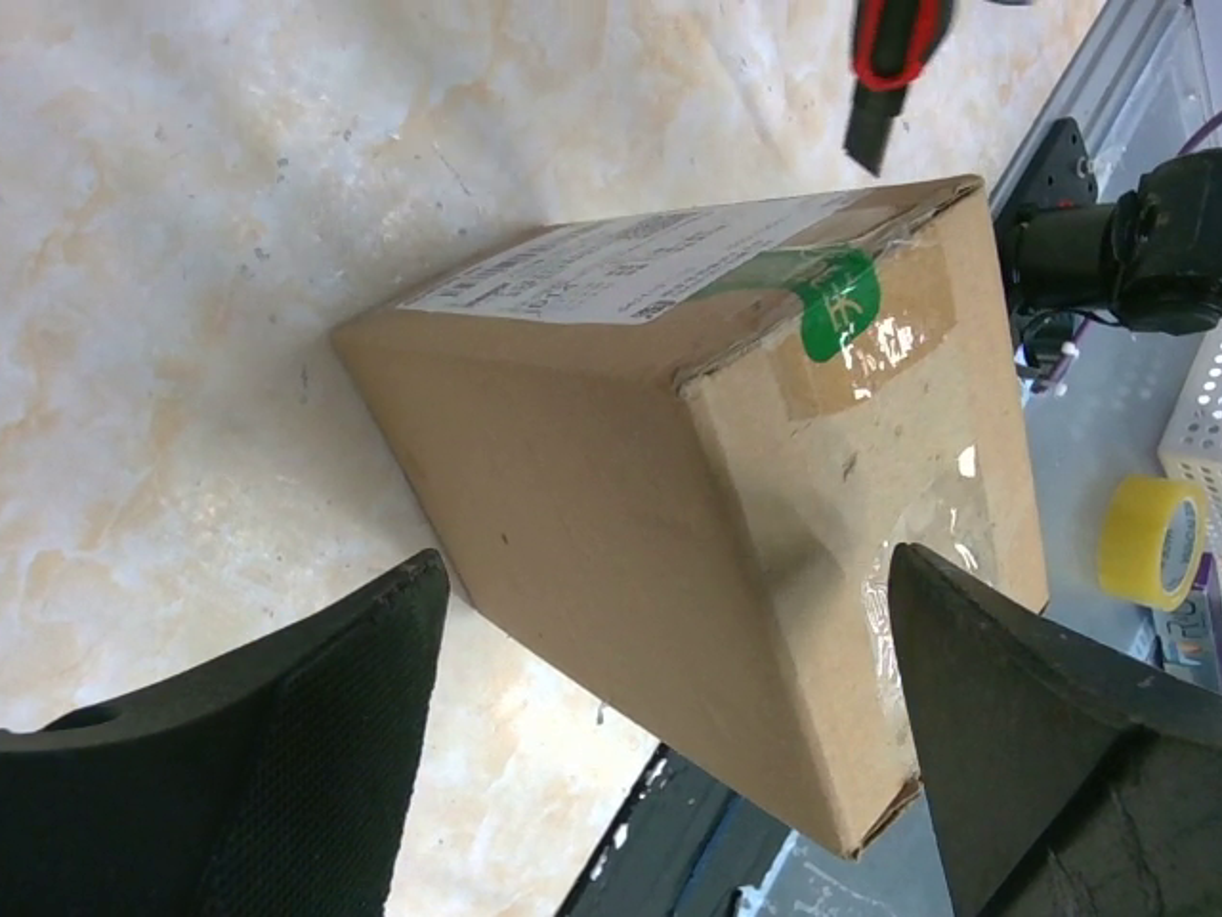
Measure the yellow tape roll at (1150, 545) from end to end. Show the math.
Physical span ≈ 10.1 cm
Endpoints: (1136, 600), (1169, 480)
Span in the image = √((1169 - 1136)² + (600 - 480)²) = 124 px
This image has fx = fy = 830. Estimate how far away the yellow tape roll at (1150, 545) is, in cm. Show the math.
Depth = focal length × physical span / span in the image = 830 × 10.1 / 124 = 67.6 cm
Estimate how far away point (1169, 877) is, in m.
0.068
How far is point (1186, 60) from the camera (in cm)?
65.0
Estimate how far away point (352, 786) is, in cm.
10.2
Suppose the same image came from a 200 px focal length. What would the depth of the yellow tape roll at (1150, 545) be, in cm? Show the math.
Depth = focal length × physical span / span in the image = 200 × 10.1 / 124 = 16.3 cm
